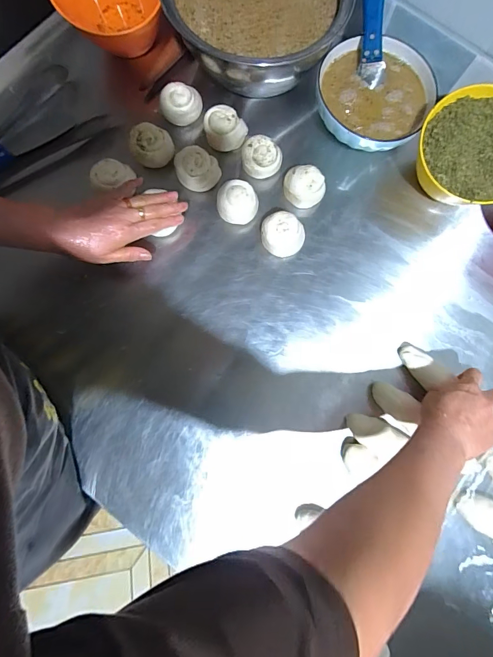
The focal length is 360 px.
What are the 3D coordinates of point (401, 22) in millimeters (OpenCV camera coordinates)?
(241, -475, 466)

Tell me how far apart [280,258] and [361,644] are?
408 mm

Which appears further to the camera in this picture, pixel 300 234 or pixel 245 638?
pixel 300 234

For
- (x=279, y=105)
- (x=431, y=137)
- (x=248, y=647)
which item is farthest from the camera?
(x=279, y=105)

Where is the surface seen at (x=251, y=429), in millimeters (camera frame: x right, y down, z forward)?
(10, 128, 532)

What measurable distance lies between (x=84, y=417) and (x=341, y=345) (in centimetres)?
36.3

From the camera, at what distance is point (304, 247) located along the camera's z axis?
0.532 m

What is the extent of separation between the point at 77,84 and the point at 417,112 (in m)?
0.535

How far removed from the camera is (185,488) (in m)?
0.527

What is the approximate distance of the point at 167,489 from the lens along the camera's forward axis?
1.732 feet

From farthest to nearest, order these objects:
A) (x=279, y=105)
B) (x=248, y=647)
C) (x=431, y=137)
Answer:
1. (x=279, y=105)
2. (x=431, y=137)
3. (x=248, y=647)

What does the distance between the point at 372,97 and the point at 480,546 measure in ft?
2.057

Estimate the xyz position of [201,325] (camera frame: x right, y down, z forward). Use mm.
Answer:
(-60, -11, 532)

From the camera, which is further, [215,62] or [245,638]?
[215,62]

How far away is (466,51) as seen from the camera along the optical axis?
0.443m

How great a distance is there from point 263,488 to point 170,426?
14.6 cm

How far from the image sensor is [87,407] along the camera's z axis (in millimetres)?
535

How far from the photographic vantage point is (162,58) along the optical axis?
1.814 feet

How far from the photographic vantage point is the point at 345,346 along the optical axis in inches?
20.81

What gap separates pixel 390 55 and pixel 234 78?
24.8 centimetres

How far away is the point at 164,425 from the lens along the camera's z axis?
529mm

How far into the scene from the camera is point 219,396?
0.532 meters
